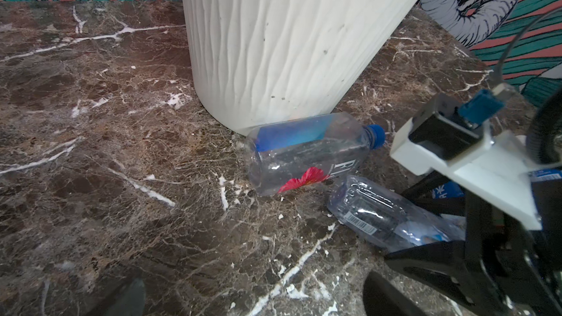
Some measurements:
Is the blue-capped bottle at (301, 152) inside a full-height crop that spans from the image's right edge to the gripper? -> Yes
In a 180-degree rotated copy of this photo, is the gripper to the left of the blue-capped bottle at (301, 152)? -> No
